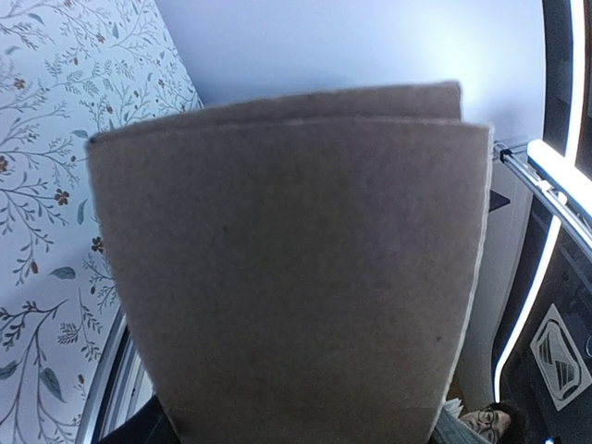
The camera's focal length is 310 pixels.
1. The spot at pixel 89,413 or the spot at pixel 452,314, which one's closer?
the spot at pixel 452,314
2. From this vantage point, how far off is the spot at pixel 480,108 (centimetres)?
about 71.5 centimeters
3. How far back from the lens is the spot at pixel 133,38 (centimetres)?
about 42.1 centimeters
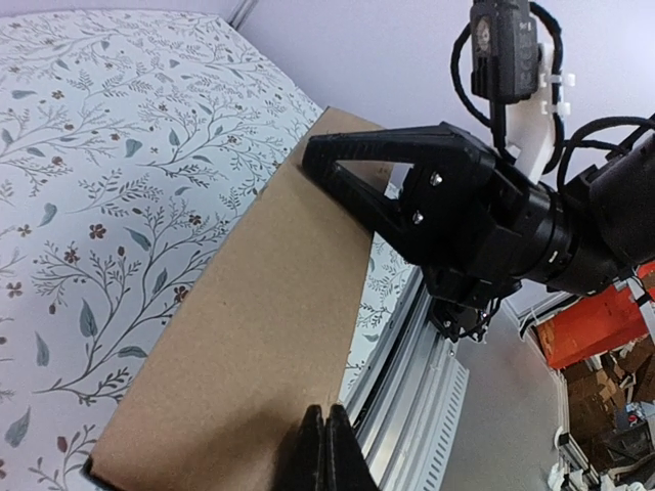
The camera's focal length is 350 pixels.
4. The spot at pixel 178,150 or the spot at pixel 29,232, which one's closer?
the spot at pixel 29,232
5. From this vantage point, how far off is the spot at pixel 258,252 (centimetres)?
about 12.5 centimeters
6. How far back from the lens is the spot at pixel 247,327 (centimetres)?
about 10.4 centimeters
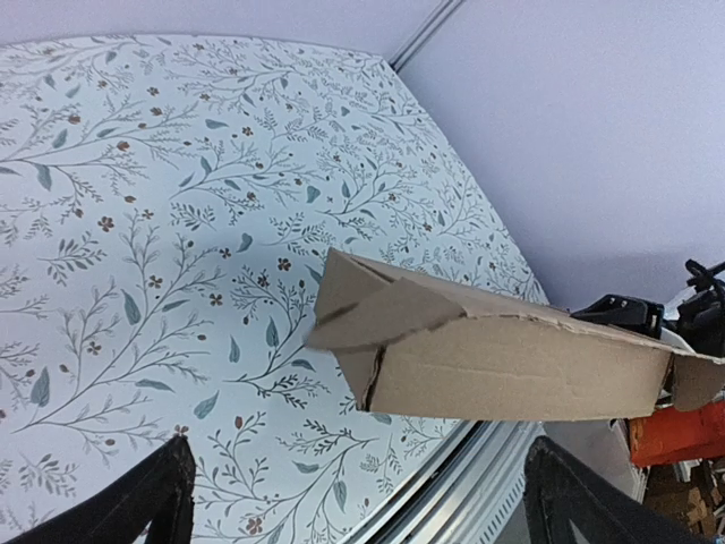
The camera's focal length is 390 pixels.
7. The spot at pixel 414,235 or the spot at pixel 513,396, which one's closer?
the spot at pixel 513,396
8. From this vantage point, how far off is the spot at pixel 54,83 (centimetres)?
about 33.7 centimeters
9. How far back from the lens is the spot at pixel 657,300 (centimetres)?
about 63.2 centimeters
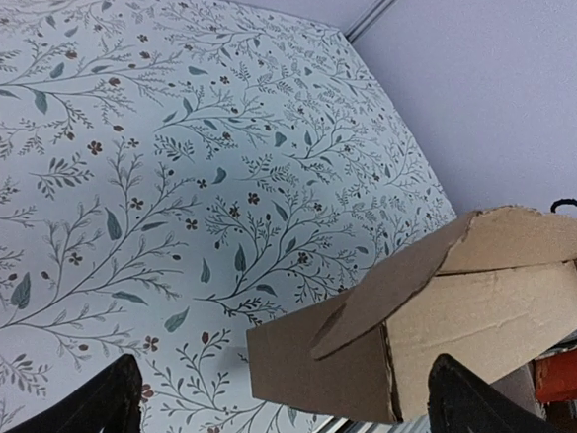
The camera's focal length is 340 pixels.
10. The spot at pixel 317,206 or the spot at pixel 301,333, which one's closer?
the spot at pixel 301,333
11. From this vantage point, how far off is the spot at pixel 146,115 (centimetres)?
about 37.1 centimeters
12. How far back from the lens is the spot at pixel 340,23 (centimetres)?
about 82.0 centimeters
